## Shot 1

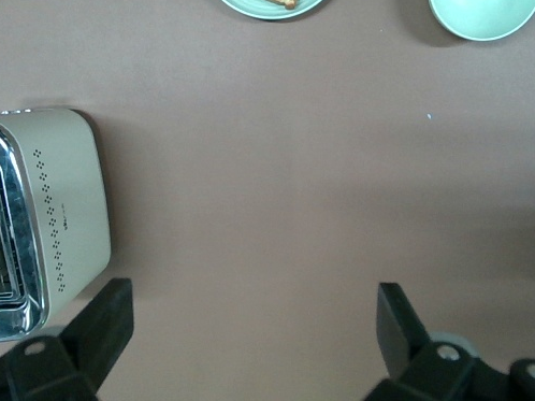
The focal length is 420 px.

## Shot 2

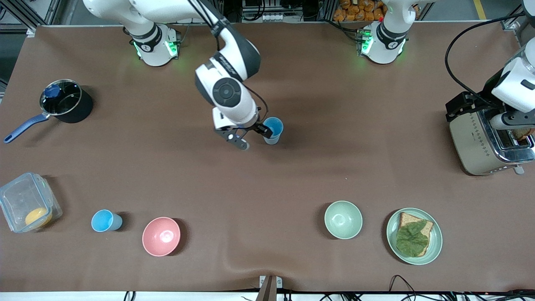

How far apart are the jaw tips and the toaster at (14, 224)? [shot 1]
38.7 cm
